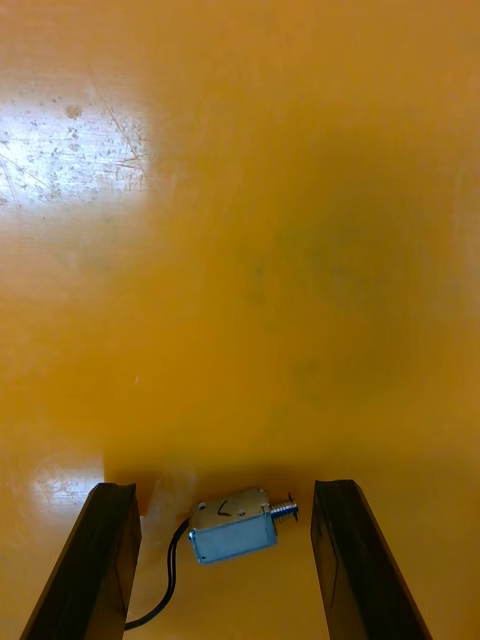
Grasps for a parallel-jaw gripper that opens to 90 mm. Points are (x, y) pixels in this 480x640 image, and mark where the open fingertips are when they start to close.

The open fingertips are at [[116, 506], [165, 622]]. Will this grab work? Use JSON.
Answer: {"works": false, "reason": "misses"}

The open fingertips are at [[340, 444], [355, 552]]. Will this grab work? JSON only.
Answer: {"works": false, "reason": "misses"}

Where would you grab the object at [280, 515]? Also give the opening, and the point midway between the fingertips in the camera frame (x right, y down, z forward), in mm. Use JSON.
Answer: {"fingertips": [[225, 461], [260, 563]], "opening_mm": 35, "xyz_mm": [4, 55, 105]}

